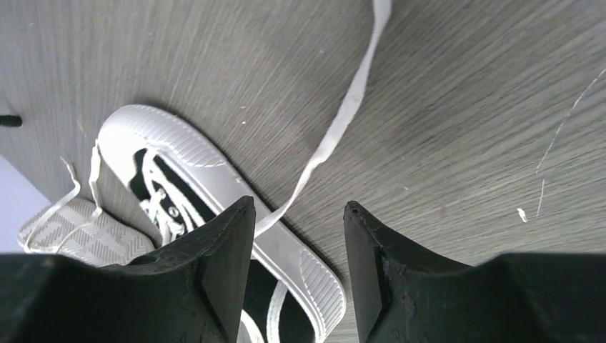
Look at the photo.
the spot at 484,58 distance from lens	4.6 inches.
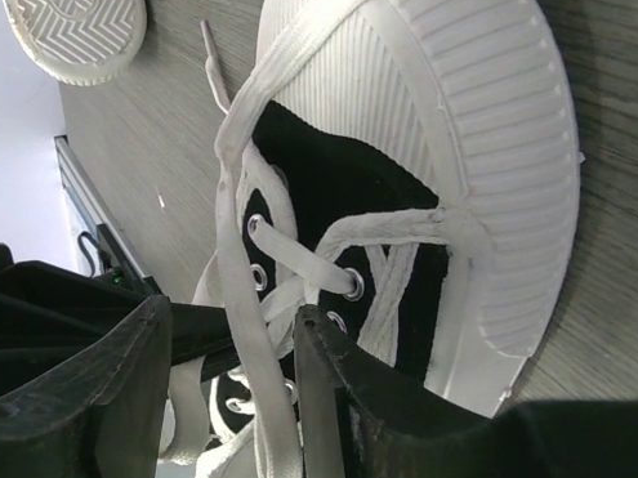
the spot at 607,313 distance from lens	5.5 inches.
